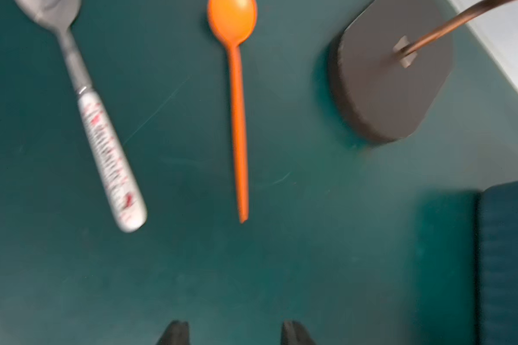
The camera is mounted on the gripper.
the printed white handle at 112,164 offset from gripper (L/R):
7 cm left.
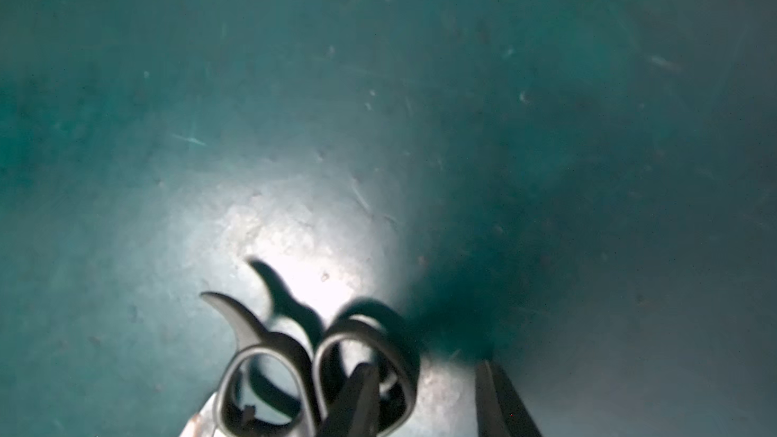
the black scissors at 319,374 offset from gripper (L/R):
3 cm left.
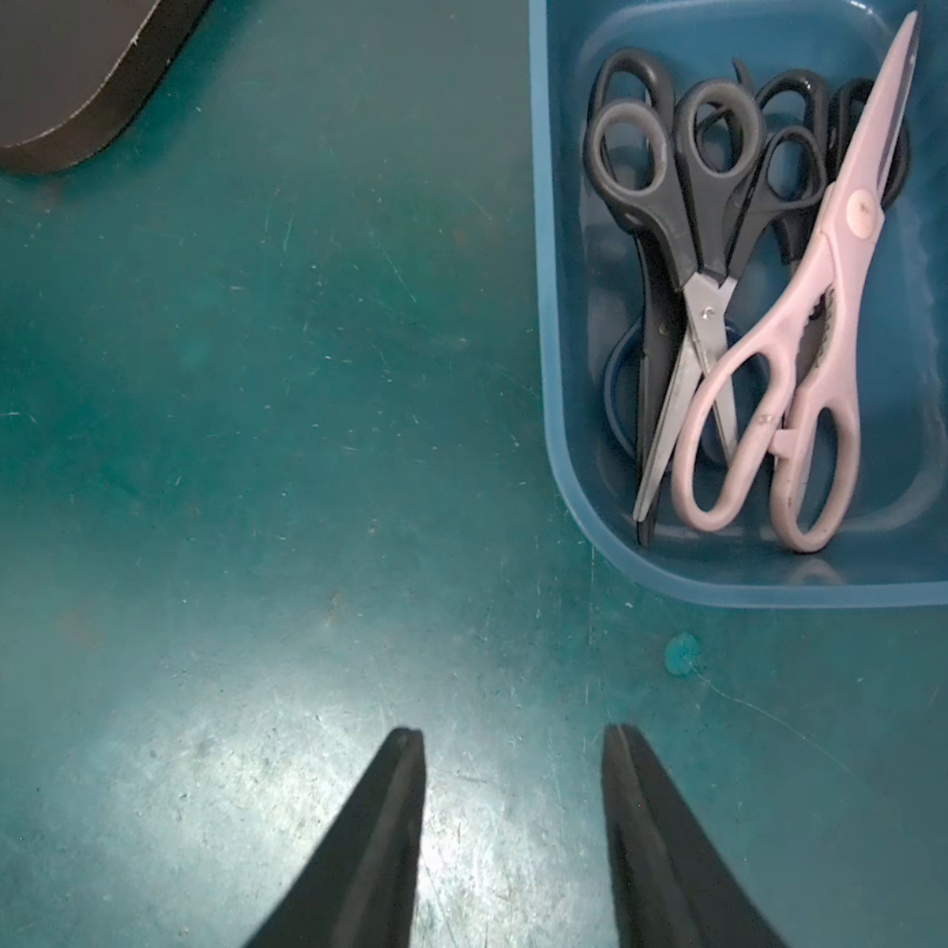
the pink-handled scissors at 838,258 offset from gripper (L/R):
12 cm right.
